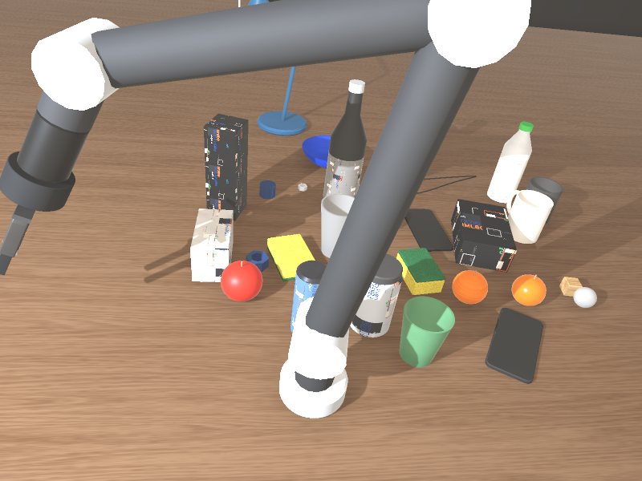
- If I'm looking through this camera, how far away is the ball near column 585, row 297?
A) 92 cm
B) 43 cm
- A
- From this vantage point, how far off is the spot at pixel column 5, row 14?
A) 47 cm
B) 207 cm
C) 22 cm
D) 98 cm
- B
- From the camera, how far is the cap near column 267, row 189?
A) 61 cm
B) 111 cm
C) 33 cm
D) 18 cm
- B
- Depth estimate for the cube near column 570, row 285, please.
A) 95 cm
B) 49 cm
- A
